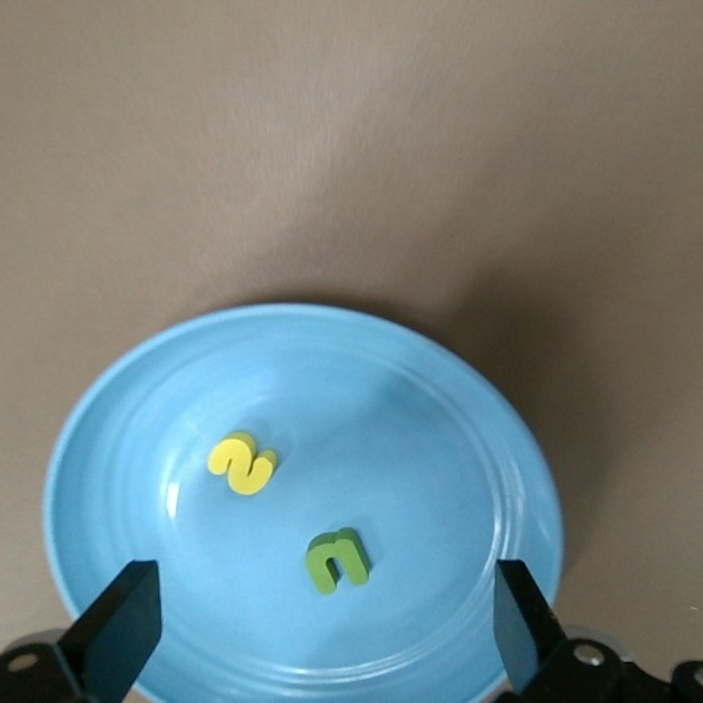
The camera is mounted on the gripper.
* **Image up/down needed from the tool axis for the blue plate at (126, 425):** up
* **tool tip to the blue plate along axis:** 59 mm
